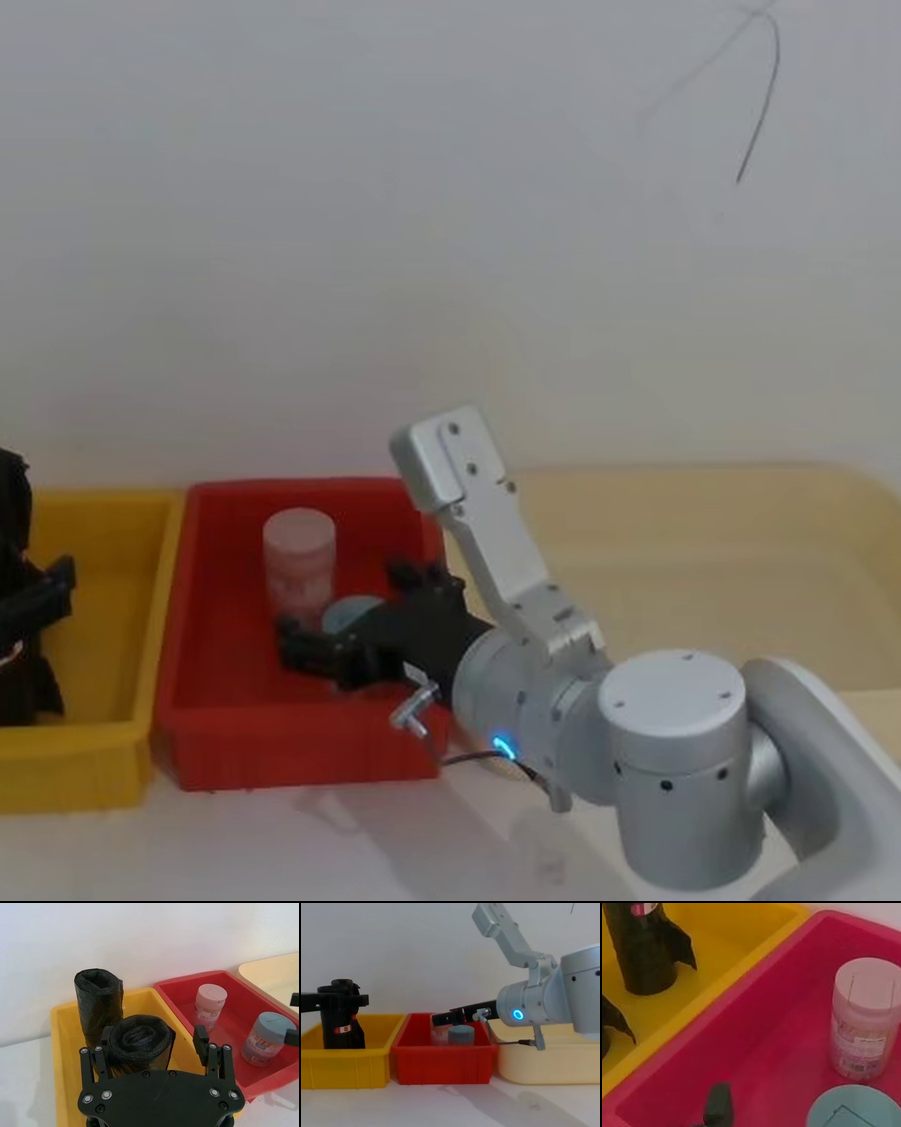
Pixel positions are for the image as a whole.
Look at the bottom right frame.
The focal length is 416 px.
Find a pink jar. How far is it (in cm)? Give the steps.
Position in the image: (869, 1019)
Edges: (832, 1015), (900, 1023)
Size in pixels = sqrt((900 - 832)^2 + (1023 - 1015)^2) = 68 px
Real size ≈ 4.4 cm
Depth = focal length * real size / size in pixels = 416 * 4.4 / 68 = 26.9 cm
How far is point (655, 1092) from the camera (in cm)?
23.4
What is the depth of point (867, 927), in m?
0.332
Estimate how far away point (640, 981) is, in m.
0.351
